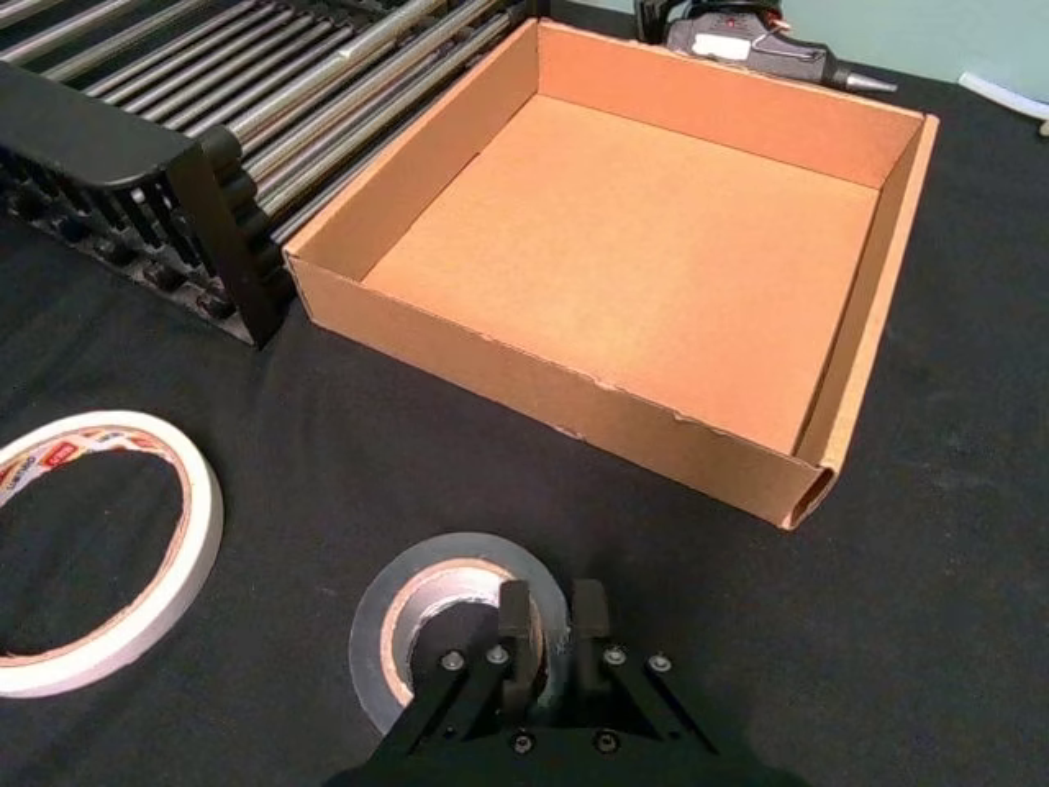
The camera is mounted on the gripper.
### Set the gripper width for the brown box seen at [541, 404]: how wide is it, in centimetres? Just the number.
20.2

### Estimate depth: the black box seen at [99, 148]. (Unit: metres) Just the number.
0.192

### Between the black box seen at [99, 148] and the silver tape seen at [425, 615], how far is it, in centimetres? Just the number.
17.0

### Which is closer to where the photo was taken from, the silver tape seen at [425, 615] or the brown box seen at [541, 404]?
silver tape

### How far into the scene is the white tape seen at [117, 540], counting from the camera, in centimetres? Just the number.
21.3

